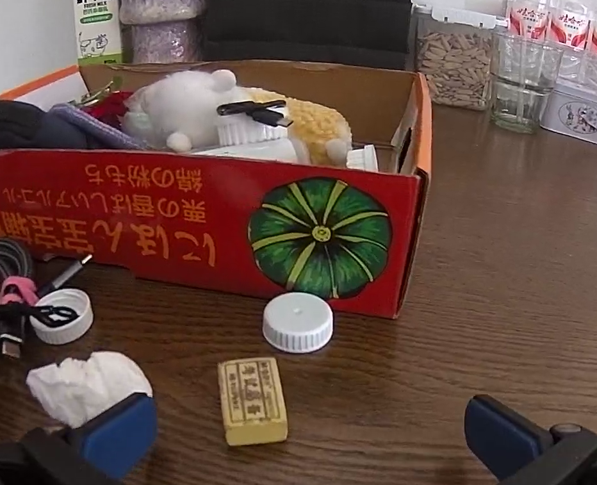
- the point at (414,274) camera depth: 24.4 cm
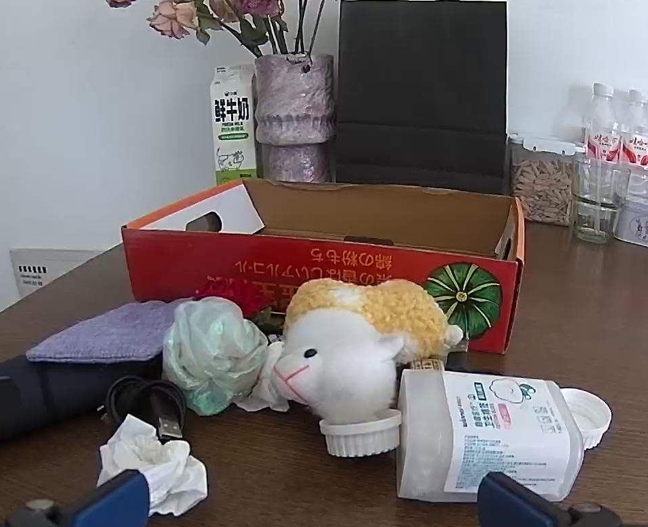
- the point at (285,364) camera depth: 24.6 cm
